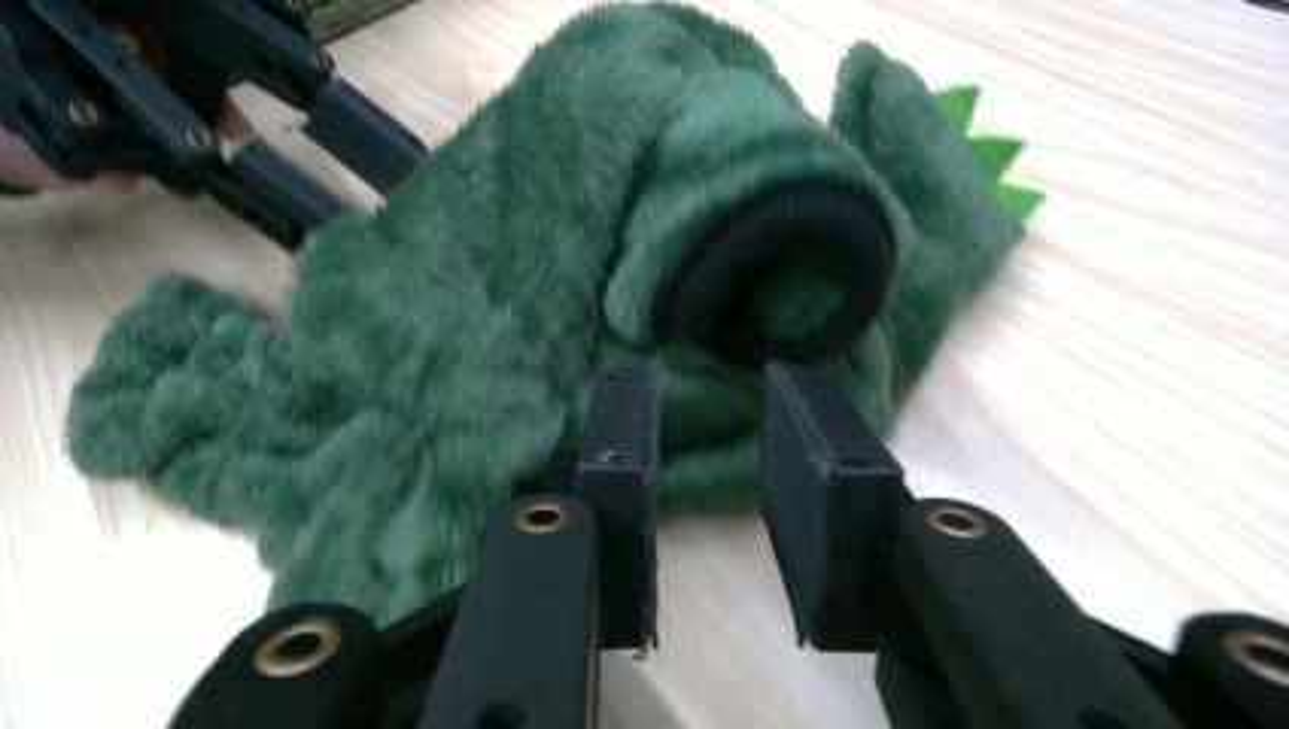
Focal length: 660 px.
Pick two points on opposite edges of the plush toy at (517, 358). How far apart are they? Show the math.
Physical span ≈ 22.1 cm
Edge pixels: (248, 528), (931, 97)
Apparent span = √((931 - 248)² + (528 - 97)²) = 808 px
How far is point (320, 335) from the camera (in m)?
0.175
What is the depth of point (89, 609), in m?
0.172
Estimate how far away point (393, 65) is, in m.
0.301
